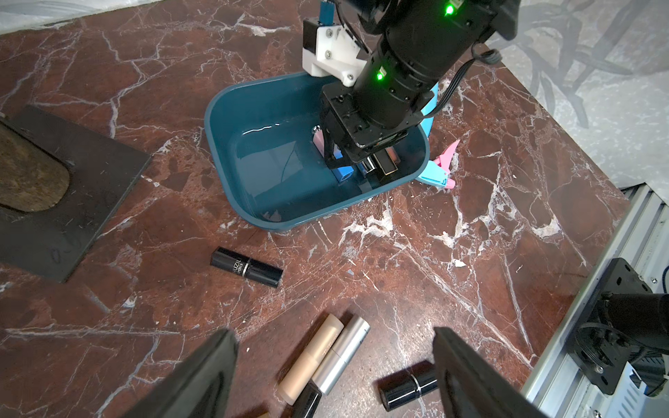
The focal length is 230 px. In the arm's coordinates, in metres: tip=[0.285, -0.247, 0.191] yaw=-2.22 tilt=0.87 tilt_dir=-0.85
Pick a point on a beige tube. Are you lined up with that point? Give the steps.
Beige tube: pixel (310, 358)
Going straight down, the gripper lands at: (296, 320)
Gap right in the picture ≈ 0.015 m
Gap up in the picture ≈ -0.033 m
Picture right, in the arm's axes = (cos(yaw), sin(yaw)) = (cos(-2.22), sin(-2.22)) = (-0.605, -0.797)
Picture up, in the arm's axes = (-sin(yaw), cos(yaw)) = (0.797, -0.605)
Move = gap right × picture right + gap up × picture up = 0.015 × (-0.605, -0.797) + (-0.033) × (0.797, -0.605) = (-0.035, 0.008) m
Goal = tip + move = (0.285, -0.247) + (-0.035, 0.008) = (0.250, -0.239) m
Length of the move = √((-0.035)² + 0.008²) = 0.036 m
Lined up (within 0.02 m)? 0.036 ≥ 0.02, so no
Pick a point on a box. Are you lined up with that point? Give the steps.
Box: pixel (267, 163)
Going straight down, the gripper lands at: (296, 320)
Gap right in the picture ≈ -0.047 m
Gap up in the picture ≈ 0.176 m
Picture right, in the arm's axes = (cos(yaw), sin(yaw)) = (cos(-2.22), sin(-2.22)) = (-0.605, -0.797)
Picture up, in the arm's axes = (-sin(yaw), cos(yaw)) = (0.797, -0.605)
Move = gap right × picture right + gap up × picture up = -0.047 × (-0.605, -0.797) + 0.176 × (0.797, -0.605) = (0.169, -0.069) m
Goal = tip + move = (0.285, -0.247) + (0.169, -0.069) = (0.454, -0.316) m
Length of the move = √(0.169² + (-0.069)²) = 0.183 m
Lined up (within 0.02 m)? 0.183 ≥ 0.02, so no
